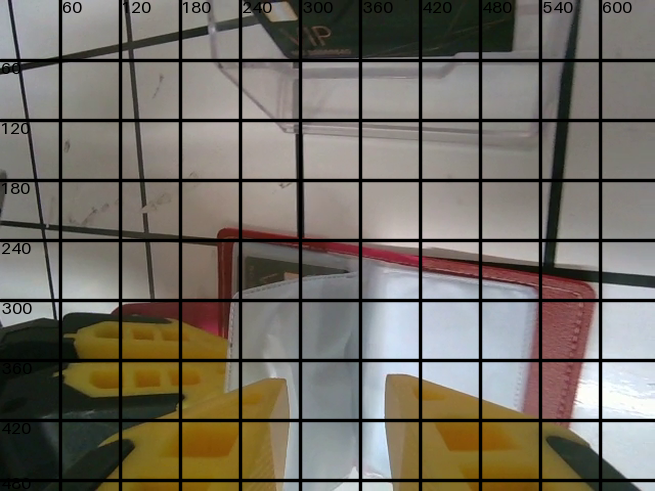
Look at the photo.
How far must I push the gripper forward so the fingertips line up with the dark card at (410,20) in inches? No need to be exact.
3

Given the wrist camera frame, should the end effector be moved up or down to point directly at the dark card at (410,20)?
up

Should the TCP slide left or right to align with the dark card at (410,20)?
right

